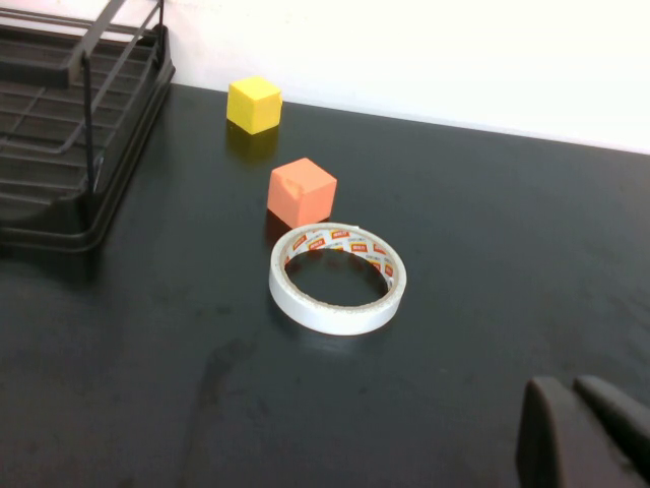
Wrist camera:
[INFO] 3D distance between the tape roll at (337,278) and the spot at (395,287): 5 cm
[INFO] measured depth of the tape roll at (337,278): 45 cm
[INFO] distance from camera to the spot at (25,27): 64 cm
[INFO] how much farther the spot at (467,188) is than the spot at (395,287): 15 cm
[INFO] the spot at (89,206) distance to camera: 42 cm
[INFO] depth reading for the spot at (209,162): 54 cm
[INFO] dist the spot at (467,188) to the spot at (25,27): 47 cm
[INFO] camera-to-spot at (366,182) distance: 56 cm
